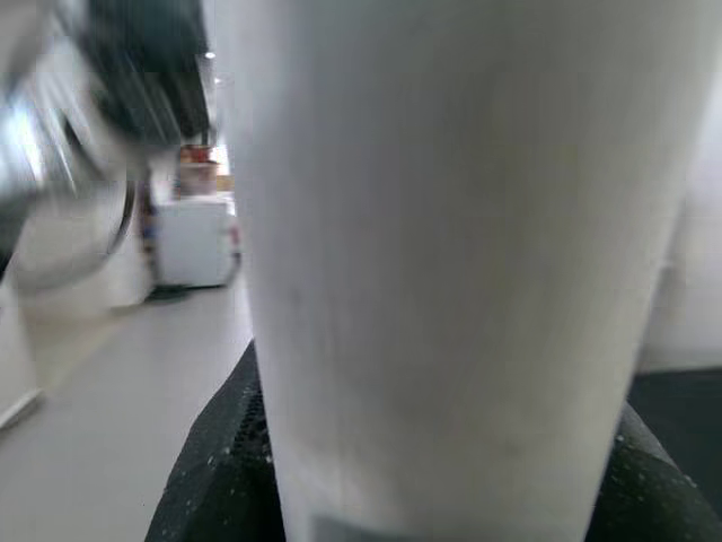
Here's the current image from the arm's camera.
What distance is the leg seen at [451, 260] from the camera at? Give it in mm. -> 51 mm
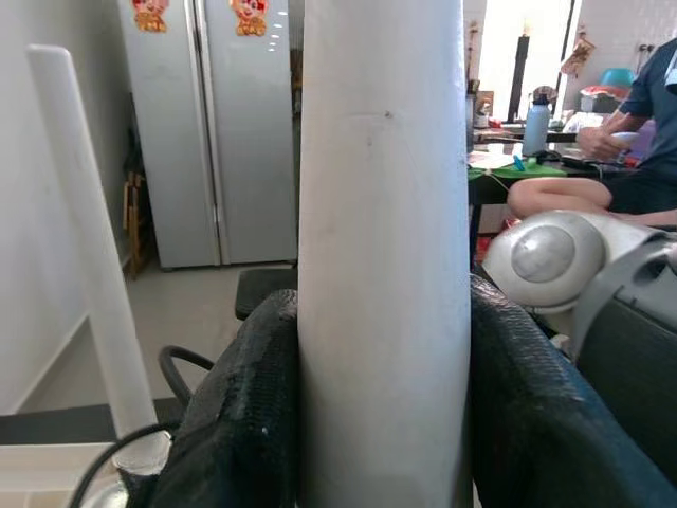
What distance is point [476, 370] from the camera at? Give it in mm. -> 70 mm
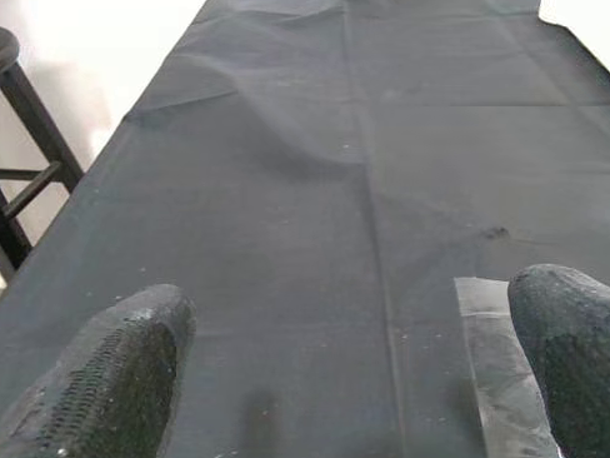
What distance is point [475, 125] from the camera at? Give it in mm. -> 359 mm
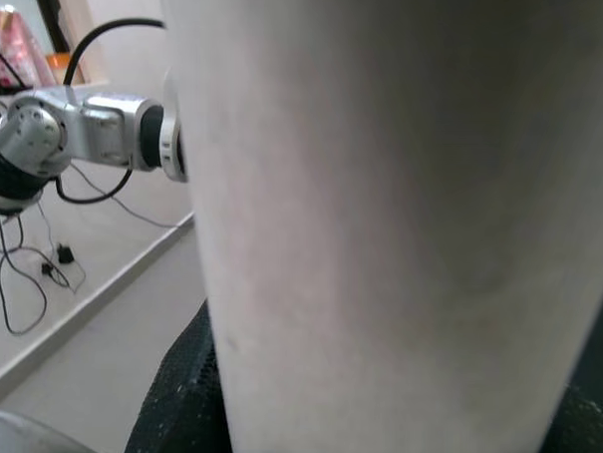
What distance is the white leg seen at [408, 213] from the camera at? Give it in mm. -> 50 mm
